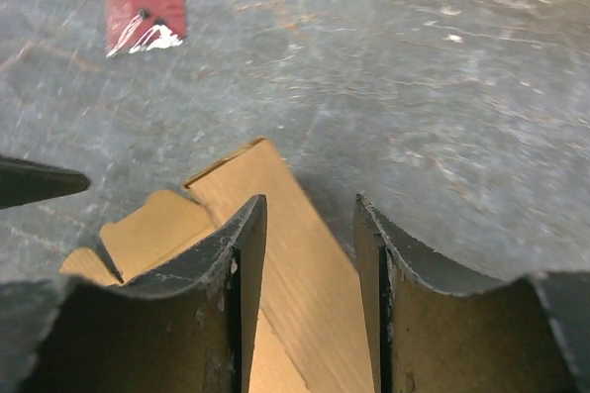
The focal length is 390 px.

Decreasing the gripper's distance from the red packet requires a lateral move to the left.
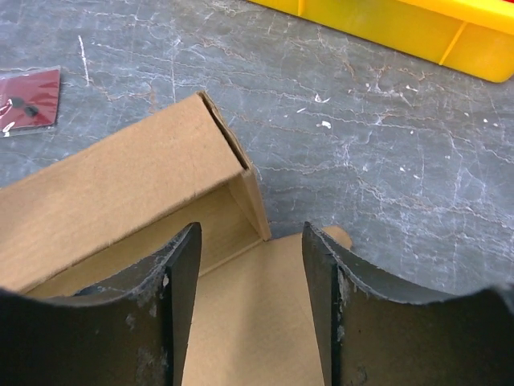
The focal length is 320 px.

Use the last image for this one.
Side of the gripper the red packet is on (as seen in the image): left
